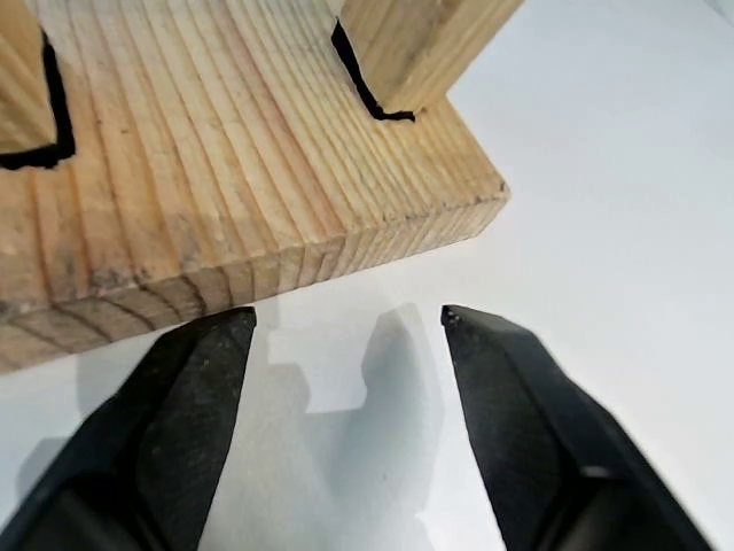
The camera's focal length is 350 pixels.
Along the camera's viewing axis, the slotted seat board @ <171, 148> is 9.0 cm out.
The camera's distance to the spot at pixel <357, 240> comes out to 10.0 cm.
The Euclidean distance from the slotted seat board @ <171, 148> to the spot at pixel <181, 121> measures 1.0 cm.
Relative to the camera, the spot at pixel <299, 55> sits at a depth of 11.8 cm.
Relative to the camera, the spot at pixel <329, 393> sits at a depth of 10.1 cm.
